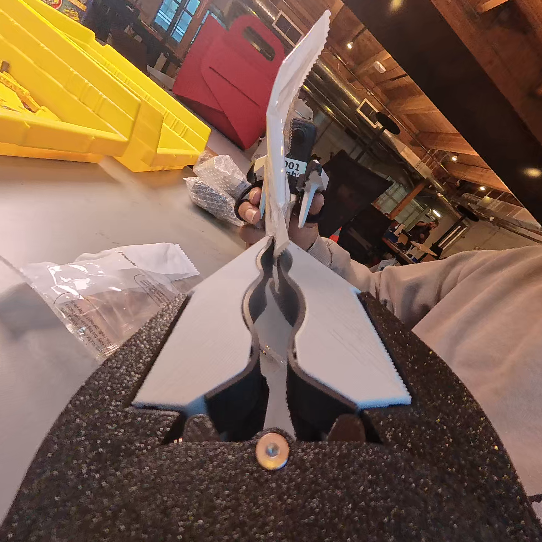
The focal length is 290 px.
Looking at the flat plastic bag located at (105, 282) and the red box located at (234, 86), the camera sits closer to the flat plastic bag.
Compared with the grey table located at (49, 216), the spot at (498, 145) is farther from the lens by three hundred forty-three centimetres.
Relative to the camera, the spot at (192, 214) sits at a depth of forty-eight centimetres.
